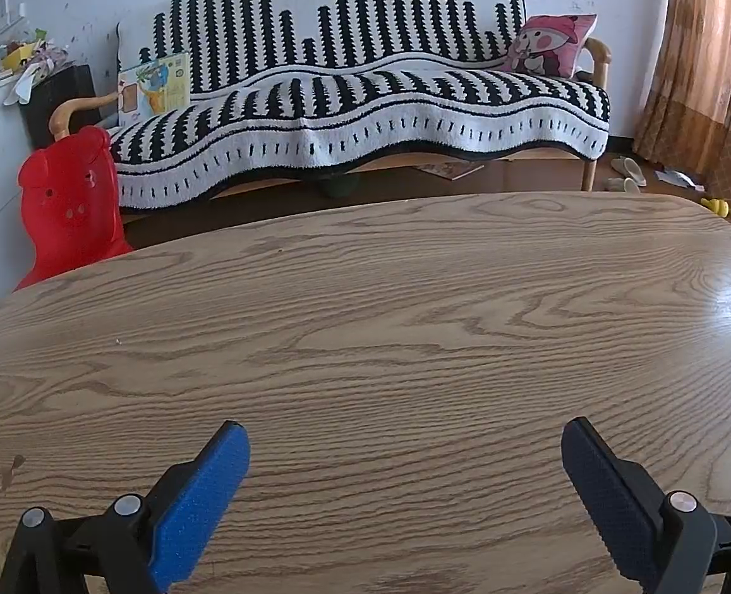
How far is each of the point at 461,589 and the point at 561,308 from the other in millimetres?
219

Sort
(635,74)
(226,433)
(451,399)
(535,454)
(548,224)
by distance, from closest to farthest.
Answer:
(226,433), (535,454), (451,399), (548,224), (635,74)

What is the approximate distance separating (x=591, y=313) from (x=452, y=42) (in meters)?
1.331

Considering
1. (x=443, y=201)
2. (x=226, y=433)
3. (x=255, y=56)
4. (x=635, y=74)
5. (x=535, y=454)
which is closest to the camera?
(x=226, y=433)

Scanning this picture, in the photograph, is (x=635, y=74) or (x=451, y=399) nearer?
(x=451, y=399)

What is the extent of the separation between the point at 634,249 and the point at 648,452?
239 mm

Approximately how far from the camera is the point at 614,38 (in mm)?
1371

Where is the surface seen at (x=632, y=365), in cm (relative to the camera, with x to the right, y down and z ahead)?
(18.8, 4.7, 22.5)

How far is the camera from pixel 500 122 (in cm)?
88.7

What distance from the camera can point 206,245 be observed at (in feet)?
1.286

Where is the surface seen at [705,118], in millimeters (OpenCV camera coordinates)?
(1726, -974, 1265)

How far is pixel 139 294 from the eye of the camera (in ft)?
1.110

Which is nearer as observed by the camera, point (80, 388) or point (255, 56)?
point (80, 388)

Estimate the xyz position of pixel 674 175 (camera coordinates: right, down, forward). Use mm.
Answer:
(1690, -711, 1572)

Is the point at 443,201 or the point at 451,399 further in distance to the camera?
the point at 443,201

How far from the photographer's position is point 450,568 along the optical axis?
0.487 feet

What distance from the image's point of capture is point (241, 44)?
43.76 inches

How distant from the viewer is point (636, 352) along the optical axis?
0.233 meters

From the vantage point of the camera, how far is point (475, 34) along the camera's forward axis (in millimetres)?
1181

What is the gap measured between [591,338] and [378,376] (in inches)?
6.26

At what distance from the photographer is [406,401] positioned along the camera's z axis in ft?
0.747

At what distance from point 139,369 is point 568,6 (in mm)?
2108

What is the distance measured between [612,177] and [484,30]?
91.7cm
